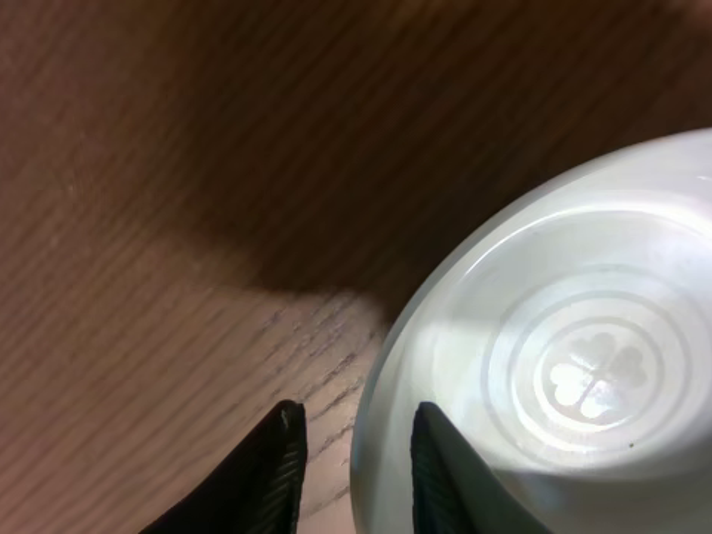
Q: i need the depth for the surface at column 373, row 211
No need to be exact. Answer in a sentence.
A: From the look of it, the surface at column 373, row 211 is 0.12 m from the camera.
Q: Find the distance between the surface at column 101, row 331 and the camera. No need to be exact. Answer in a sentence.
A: From where the picture was taken, the surface at column 101, row 331 is about 0.13 m away.
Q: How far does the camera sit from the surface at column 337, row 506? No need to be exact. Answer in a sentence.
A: The depth of the surface at column 337, row 506 is 0.14 m.
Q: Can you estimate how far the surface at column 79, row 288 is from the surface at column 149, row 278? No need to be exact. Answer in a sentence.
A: The surface at column 79, row 288 lies at a distance from the surface at column 149, row 278 of about 0.02 m.
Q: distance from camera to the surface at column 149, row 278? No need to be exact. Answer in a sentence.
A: The image puts the surface at column 149, row 278 at a depth of 0.13 m.
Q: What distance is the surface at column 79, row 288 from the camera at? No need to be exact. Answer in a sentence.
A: The surface at column 79, row 288 is at a depth of 0.13 m.
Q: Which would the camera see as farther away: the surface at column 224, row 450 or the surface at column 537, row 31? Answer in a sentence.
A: Of the surface at column 224, row 450 and the surface at column 537, row 31, the more distant from the viewpoint is the surface at column 224, row 450.
